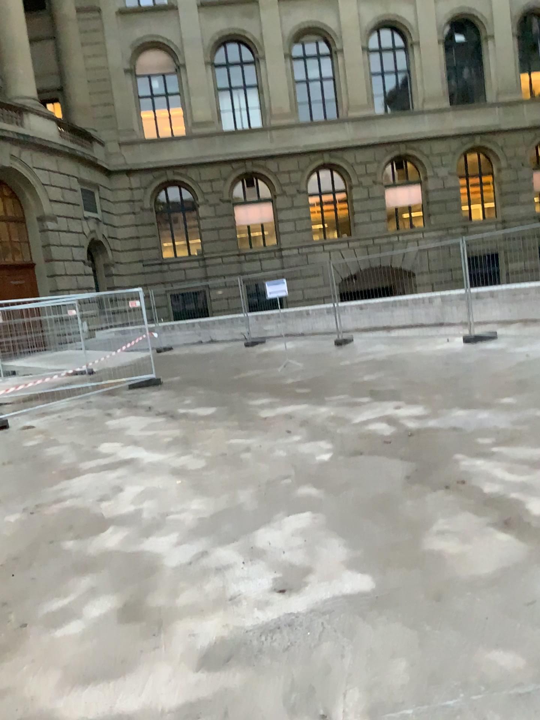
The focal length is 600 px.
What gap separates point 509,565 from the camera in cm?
286

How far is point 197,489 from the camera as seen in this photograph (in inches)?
188

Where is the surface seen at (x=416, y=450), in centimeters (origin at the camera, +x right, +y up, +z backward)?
(122, -81, -495)

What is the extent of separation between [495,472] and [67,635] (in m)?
2.91

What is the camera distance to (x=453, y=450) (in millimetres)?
4785

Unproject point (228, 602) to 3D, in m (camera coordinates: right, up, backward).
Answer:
(-0.20, -1.20, -2.86)

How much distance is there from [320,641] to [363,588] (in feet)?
1.51

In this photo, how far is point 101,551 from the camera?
3727 millimetres

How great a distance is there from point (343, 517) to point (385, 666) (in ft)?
5.08

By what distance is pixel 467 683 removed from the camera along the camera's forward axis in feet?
6.79

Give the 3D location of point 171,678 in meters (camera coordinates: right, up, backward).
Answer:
(-0.38, -1.27, -2.33)

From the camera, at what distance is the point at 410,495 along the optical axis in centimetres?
399

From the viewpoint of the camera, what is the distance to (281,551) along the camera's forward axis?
3.37 meters

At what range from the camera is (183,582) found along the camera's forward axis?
10.3ft

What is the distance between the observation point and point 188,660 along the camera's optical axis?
2.43 m
